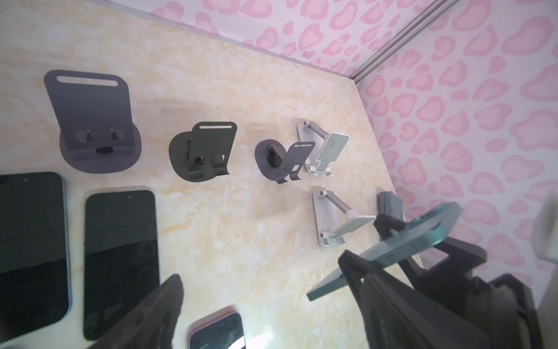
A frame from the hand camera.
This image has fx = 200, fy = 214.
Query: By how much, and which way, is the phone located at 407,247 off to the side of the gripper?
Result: 0.085 meters to the right, more or less.
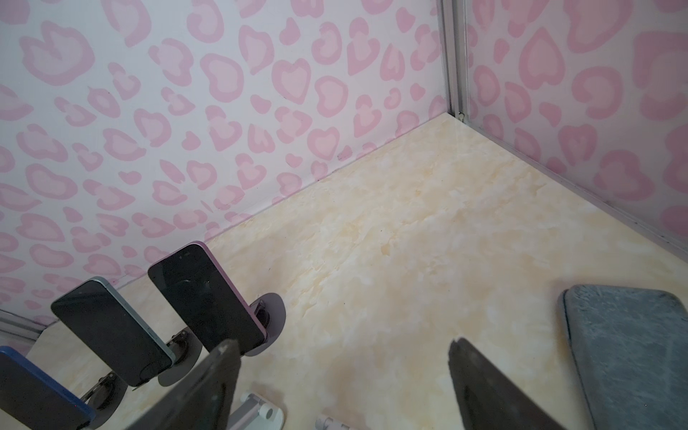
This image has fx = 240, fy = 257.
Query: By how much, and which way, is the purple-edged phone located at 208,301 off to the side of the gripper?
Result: 0.155 meters to the left, more or less.
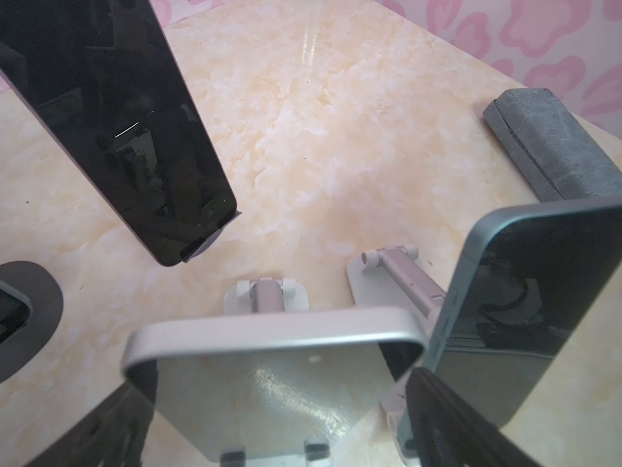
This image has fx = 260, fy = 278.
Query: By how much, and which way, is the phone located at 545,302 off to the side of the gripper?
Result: 0.111 meters to the right, more or less.
